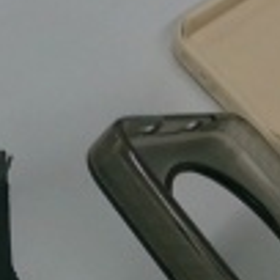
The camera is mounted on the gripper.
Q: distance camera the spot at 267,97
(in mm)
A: 270 mm
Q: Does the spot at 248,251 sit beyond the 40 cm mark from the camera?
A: No
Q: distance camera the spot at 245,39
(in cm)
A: 28.4 cm
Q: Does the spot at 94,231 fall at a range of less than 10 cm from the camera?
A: No
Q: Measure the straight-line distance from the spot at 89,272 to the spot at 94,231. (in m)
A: 0.016 m
